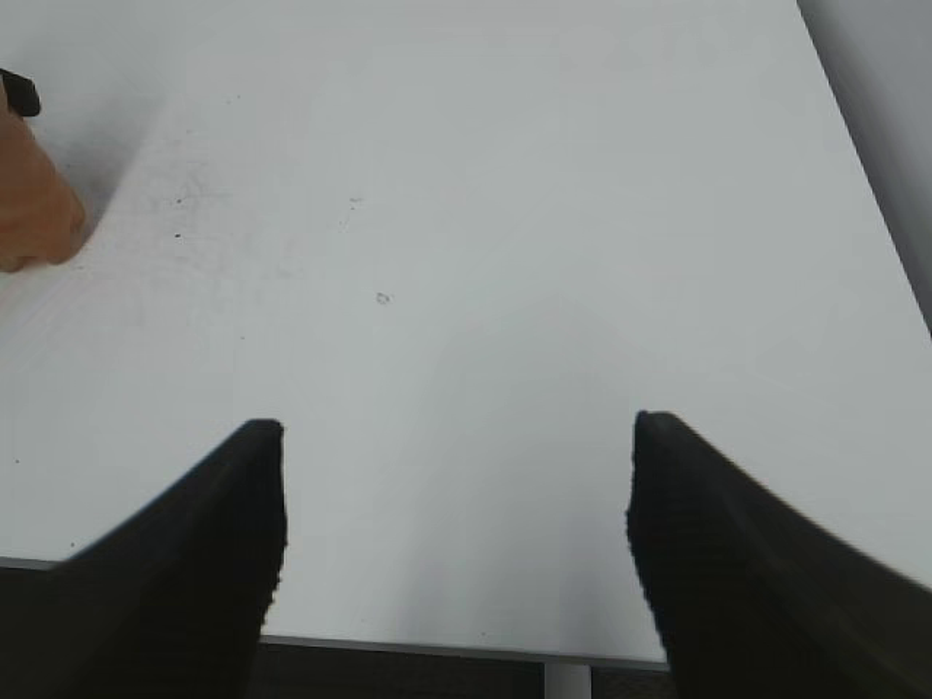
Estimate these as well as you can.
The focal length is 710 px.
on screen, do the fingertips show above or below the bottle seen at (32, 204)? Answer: The fingertips appear below the bottle seen at (32, 204) in the picture.
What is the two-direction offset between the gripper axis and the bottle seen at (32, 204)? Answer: It's 22.4 centimetres left and 2.8 centimetres down.
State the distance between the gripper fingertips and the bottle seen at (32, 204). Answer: Around 36.3 centimetres, I'd say.
